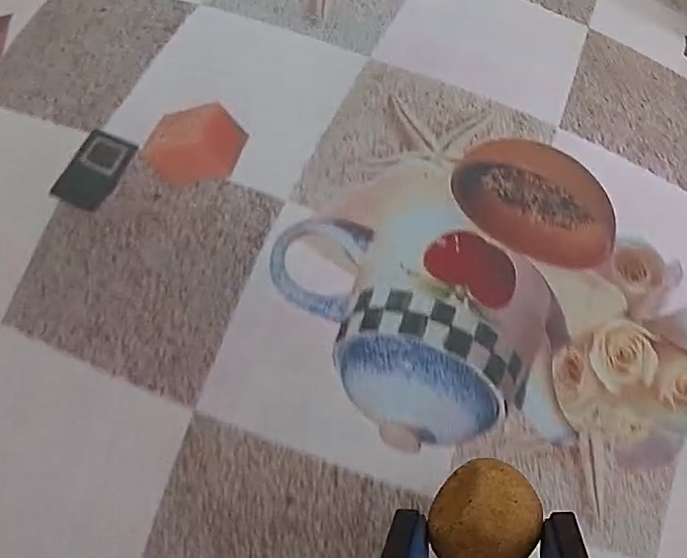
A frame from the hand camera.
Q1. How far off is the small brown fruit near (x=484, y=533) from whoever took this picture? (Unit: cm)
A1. 10.3 cm

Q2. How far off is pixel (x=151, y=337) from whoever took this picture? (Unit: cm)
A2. 14.6 cm

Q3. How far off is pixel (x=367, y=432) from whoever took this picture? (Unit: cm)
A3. 14.0 cm

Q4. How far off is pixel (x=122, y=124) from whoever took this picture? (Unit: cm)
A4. 16.8 cm

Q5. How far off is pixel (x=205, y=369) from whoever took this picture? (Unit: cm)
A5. 14.4 cm

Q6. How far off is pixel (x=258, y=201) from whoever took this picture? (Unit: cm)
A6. 16.1 cm

